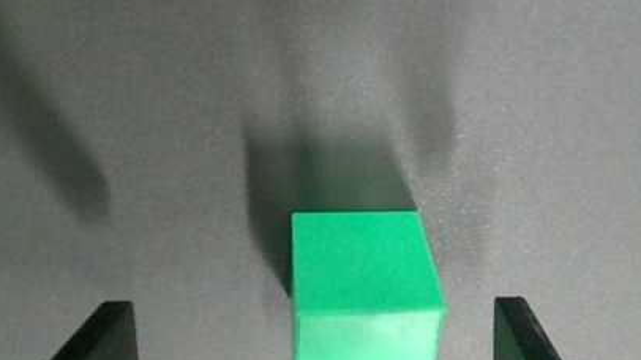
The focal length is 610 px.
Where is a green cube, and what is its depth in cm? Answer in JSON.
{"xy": [370, 305], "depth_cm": 14.0}
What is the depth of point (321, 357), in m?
0.143
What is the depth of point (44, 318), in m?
0.171
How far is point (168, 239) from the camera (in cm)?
16.1
